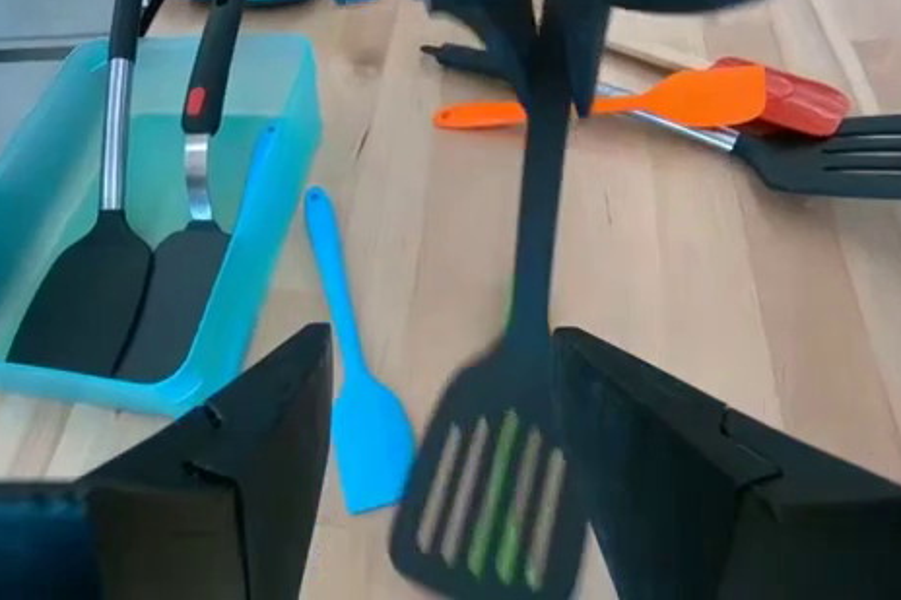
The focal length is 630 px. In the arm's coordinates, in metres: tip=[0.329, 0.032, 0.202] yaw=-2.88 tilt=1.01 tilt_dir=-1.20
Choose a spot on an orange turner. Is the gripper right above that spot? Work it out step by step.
Orange turner: pixel (684, 96)
Going straight down, the gripper lands at: (493, 574)
Gap right in the picture ≈ 0.144 m
Gap up in the picture ≈ 0.263 m
Picture right, in the arm's axes = (cos(yaw), sin(yaw)) = (cos(-2.88), sin(-2.88)) = (-0.966, -0.259)
Picture up, in the arm's axes = (-sin(yaw), cos(yaw)) = (0.259, -0.966)
Move = gap right · picture right + gap up · picture up = 0.144 · (-0.966, -0.259) + 0.263 · (0.259, -0.966) = (-0.071, -0.291) m
Goal = tip + move = (0.329, 0.032) + (-0.071, -0.291) = (0.258, -0.259) m
Length of the move = √((-0.071)² + (-0.291)²) = 0.300 m
Lined up (within 0.02 m)? 0.300 ≥ 0.02, so no
